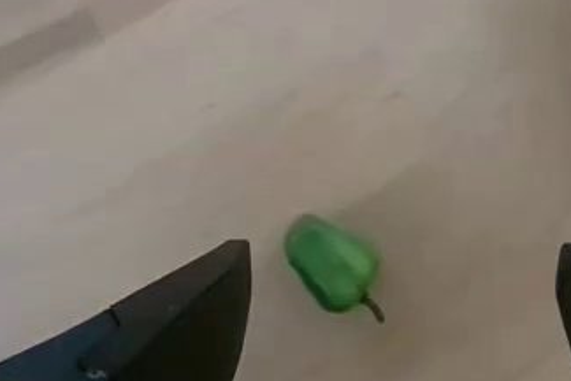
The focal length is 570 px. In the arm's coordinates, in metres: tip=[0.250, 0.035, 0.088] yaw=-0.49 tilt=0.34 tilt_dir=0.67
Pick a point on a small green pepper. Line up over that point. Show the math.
Small green pepper: pixel (331, 265)
Going straight down, the gripper lands at: (325, 211)
Error right in the image ≈ 0.000 m
Error up in the image ≈ -0.017 m
Image right, in the arm's axes = (cos(yaw), sin(yaw)) = (cos(-0.49), sin(-0.49)) = (0.882, -0.471)
Image up, in the arm's axes = (-sin(yaw), cos(yaw)) = (0.471, 0.882)
Move = error right × image right + error up × image up = 0.000 × (0.882, -0.471) + (-0.017) × (0.471, 0.882) = (-0.008, -0.015) m
Target = tip + move = (0.250, 0.035) + (-0.008, -0.015) = (0.242, 0.020) m
Distance to move = √((-0.008)² + (-0.015)²) = 0.017 m
Lined up already (within 0.02 m)? 0.017 < 0.02, so yes
